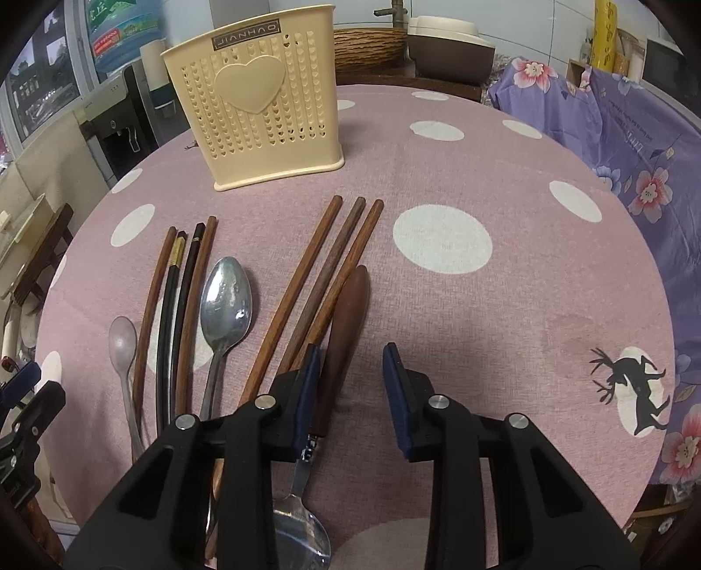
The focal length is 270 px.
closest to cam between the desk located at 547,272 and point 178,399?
point 178,399
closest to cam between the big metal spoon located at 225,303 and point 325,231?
the big metal spoon located at 225,303
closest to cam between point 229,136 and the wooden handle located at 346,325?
the wooden handle located at 346,325
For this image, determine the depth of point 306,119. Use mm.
approximately 194 mm
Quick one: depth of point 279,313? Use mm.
approximately 143 mm
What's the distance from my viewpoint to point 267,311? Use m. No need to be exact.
approximately 0.15 m
